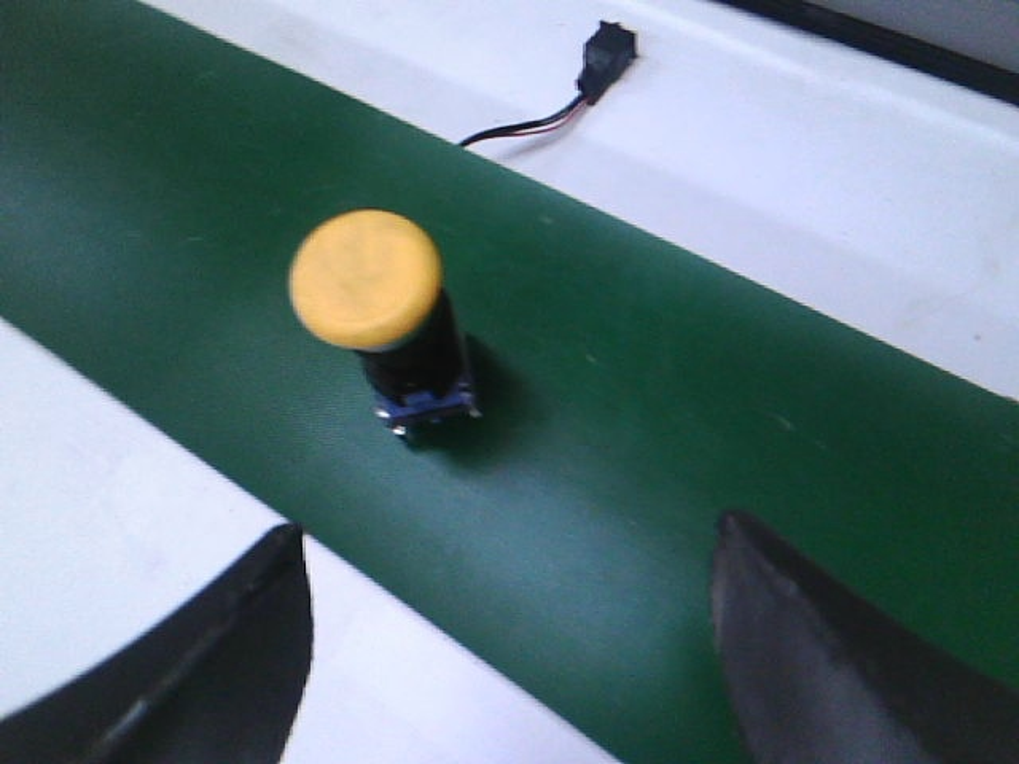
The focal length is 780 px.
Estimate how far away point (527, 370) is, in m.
0.26
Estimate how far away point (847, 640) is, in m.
0.08
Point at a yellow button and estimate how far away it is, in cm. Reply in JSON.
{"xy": [366, 271], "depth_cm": 16.3}
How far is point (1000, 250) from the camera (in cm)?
32.9
